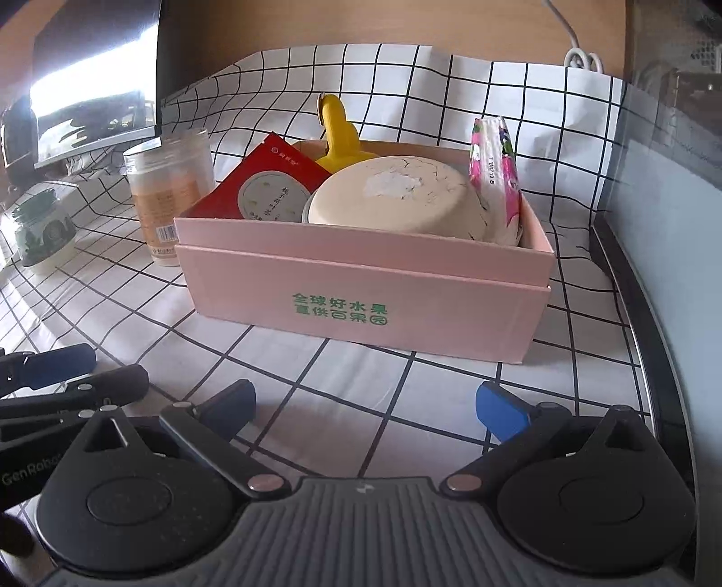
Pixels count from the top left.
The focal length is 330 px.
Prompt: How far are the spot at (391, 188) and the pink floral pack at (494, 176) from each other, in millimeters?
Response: Straight line: 71 mm.

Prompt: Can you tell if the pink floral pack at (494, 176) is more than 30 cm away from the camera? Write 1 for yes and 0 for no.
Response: 0

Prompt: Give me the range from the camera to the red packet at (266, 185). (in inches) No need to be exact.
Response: Roughly 8 in from the viewpoint.

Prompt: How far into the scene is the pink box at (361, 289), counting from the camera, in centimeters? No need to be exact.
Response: Depth: 16 cm.

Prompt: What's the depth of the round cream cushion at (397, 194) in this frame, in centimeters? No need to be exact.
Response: Somewhere near 17 cm.

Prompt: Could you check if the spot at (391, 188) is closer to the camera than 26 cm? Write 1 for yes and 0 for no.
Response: 1

